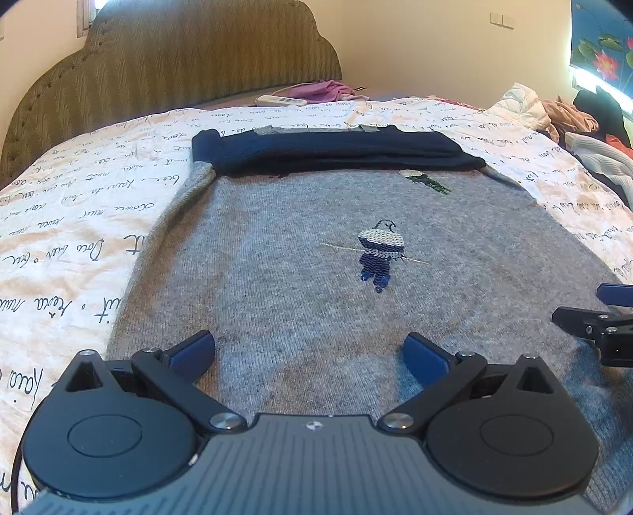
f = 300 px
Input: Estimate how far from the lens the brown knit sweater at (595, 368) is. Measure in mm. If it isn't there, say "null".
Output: null
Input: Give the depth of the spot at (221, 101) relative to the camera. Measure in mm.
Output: 1052
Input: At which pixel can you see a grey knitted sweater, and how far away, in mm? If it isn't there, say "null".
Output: (301, 254), 196 millimeters
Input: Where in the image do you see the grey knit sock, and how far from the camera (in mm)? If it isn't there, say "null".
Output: null
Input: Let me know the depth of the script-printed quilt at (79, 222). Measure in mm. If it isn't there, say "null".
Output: 227
